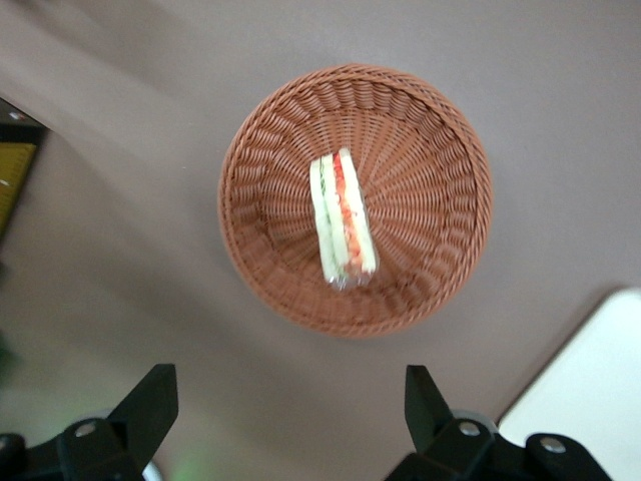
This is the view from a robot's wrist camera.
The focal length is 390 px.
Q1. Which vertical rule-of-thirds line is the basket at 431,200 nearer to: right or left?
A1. right

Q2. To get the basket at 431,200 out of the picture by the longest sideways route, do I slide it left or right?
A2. left

